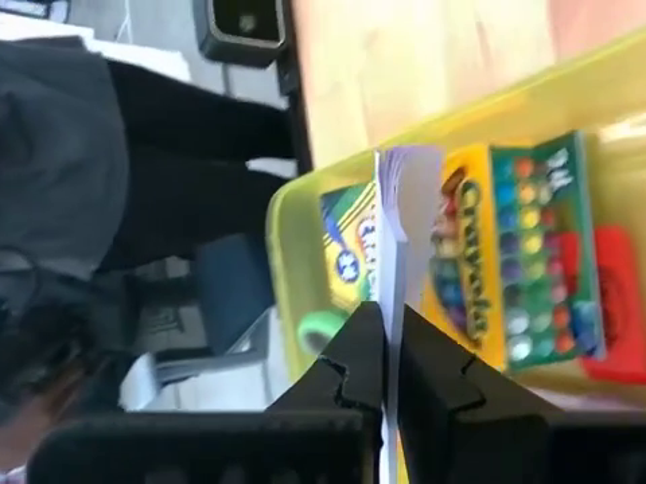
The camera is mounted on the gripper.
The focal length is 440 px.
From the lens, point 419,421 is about 7.4 cm away.
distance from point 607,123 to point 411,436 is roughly 11.6 cm
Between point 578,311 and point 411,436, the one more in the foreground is point 411,436.
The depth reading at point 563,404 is 14.9 cm.
